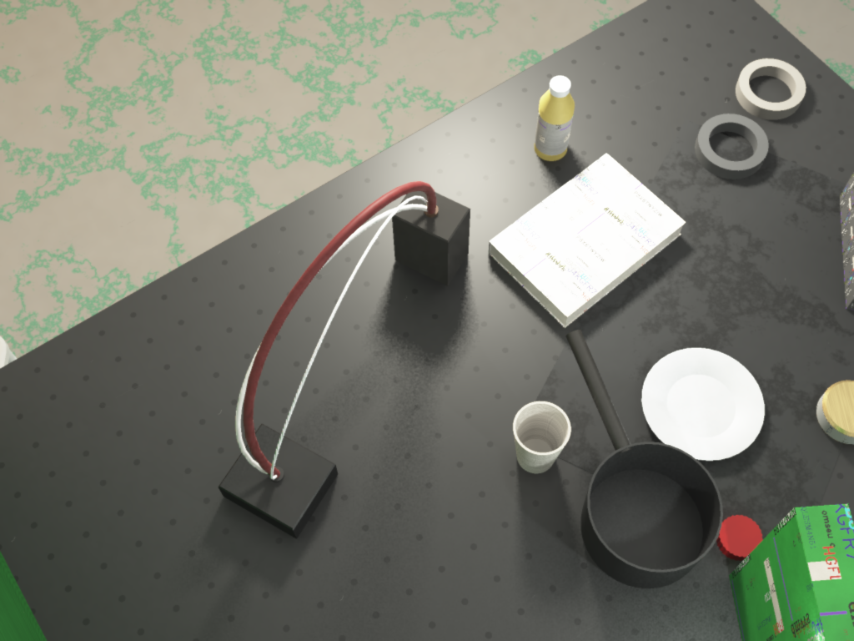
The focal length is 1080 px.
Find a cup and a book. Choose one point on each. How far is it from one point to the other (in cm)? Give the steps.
Cup: at (540, 435), depth: about 148.7 cm
Book: at (585, 239), depth: about 160.9 cm
Offset in the image plane: about 29.1 cm
Depth offset = 160.9 - 148.7 = 12.2 cm
Distance = sqrt(offset in the image plane^2 + depth offset^2) = sqrt(29.1^2 + 12.2^2) = 31.6 cm
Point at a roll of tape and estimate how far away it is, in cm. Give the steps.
Pixel: (776, 72)
Opposite edges: (739, 76), (801, 101)
Size in pixels = sqrt((801 - 739)^2 + (101 - 76)^2) = 67 px
True size: about 10.6 cm
Distance = focal length * true size / size in pixels = 1080 * 10.6 / 67 = 170.9 cm
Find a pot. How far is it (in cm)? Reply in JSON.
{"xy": [644, 500], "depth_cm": 145.6}
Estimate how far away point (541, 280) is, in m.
1.578
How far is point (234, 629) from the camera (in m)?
1.387
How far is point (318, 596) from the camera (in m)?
1.406
